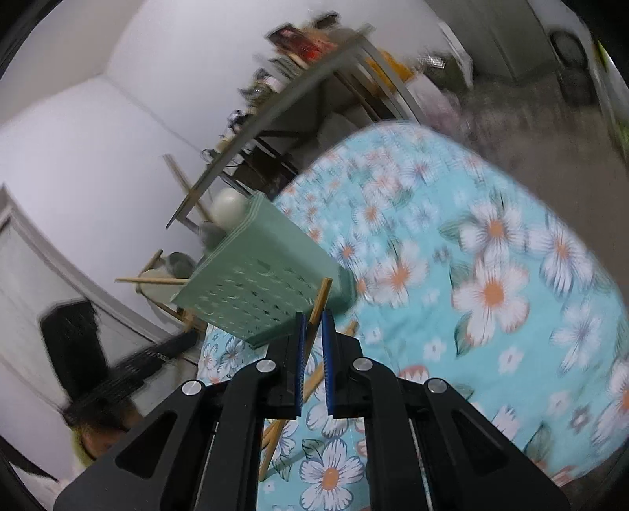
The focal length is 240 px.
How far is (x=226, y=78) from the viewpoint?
5.132 ft

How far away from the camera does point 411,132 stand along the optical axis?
367mm

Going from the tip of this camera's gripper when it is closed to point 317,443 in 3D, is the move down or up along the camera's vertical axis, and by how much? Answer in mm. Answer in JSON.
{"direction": "down", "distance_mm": 126}

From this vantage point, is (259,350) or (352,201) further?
(352,201)

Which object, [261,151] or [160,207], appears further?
[261,151]

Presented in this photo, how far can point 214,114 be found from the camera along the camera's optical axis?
181.9 centimetres

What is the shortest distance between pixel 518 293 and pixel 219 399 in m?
0.19

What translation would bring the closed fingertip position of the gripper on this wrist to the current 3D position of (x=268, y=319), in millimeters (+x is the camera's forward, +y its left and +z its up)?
(154, 53, -35)

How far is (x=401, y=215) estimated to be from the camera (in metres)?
0.26

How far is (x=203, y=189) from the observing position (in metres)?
0.94

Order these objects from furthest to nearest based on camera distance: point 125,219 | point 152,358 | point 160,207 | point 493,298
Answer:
point 160,207 > point 125,219 > point 152,358 > point 493,298

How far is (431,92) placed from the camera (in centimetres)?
106.7

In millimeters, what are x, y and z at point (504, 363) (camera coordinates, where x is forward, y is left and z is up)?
(109, -126, -67)

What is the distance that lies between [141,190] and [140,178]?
12.5cm

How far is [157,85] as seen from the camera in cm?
153.6

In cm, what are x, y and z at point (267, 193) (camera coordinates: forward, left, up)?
(127.5, 24.3, 36.3)

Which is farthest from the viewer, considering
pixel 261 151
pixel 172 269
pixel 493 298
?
pixel 261 151

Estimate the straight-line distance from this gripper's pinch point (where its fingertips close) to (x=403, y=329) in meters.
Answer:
0.10

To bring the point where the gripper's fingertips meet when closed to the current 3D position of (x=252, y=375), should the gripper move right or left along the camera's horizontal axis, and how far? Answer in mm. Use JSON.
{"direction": "left", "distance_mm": 21}

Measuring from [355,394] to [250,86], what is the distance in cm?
191.7

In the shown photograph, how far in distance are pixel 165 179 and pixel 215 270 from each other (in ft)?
6.52

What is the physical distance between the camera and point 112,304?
3.709 feet

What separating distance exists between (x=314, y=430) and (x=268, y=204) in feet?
0.71

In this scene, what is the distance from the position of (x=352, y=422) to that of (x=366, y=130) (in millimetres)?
550

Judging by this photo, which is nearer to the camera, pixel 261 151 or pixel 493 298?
pixel 493 298

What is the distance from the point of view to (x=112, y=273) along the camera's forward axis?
43.77 inches

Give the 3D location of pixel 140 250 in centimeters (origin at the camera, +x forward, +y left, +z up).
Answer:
(132.8, 114.3, 6.9)
